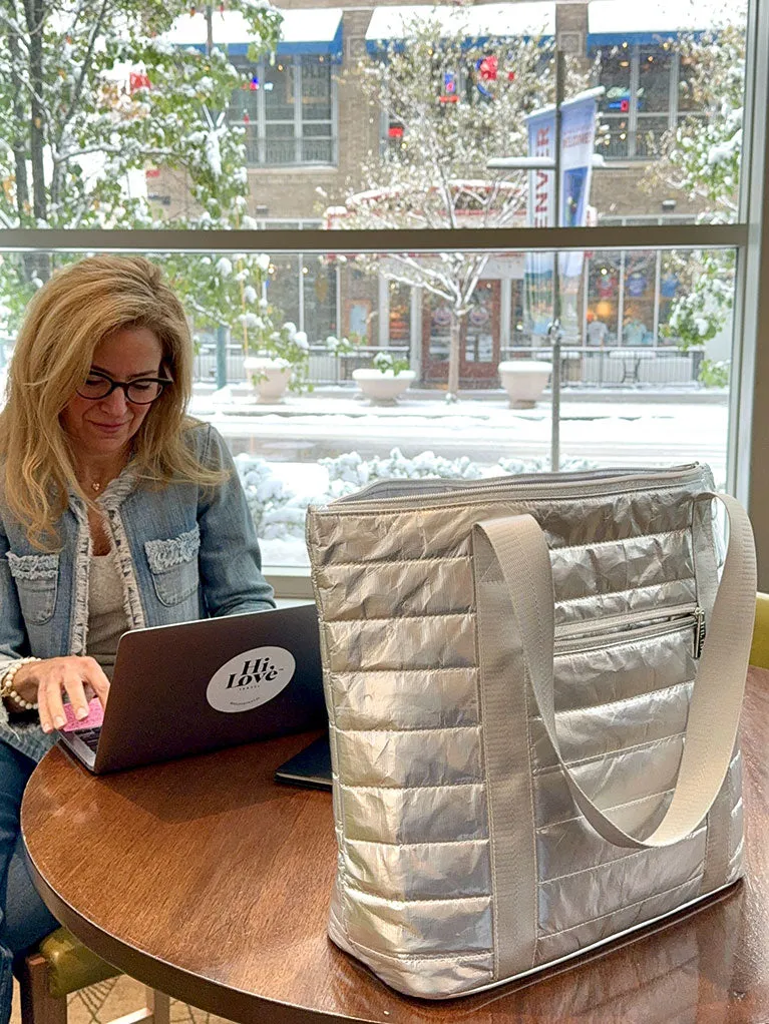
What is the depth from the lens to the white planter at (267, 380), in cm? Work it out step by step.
Edges: (267, 358), (267, 404)
Real size parallel to the image plane ≈ 13.1 cm
Size in pixels = 404 − 358 = 46 px
Focal length ≈ 1070 px
Depth = focal length × real size / size in pixels = 1070 × 13.1 / 46 = 304.7 cm
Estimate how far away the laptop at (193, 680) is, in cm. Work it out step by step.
Edges: (61, 734), (324, 685)
Real size parallel to the image plane ≈ 28.6 cm
Size in pixels = √((324 − 61)² + (734 − 685)²) = 268 px
Depth = focal length × real size / size in pixels = 1070 × 28.6 / 268 = 114.2 cm
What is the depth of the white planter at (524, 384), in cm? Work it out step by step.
Edges: (497, 370), (551, 370)
Real size parallel to the image plane ≈ 14.7 cm
Size in pixels = 551 − 497 = 54 px
Depth = focal length × real size / size in pixels = 1070 × 14.7 / 54 = 291.3 cm
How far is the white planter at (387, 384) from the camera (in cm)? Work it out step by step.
Edges: (352, 375), (414, 378)
Real size parallel to the image plane ≈ 17.5 cm
Size in pixels = √((414 − 352)² + (378 − 375)²) = 62 px
Depth = focal length × real size / size in pixels = 1070 × 17.5 / 62 = 302.0 cm
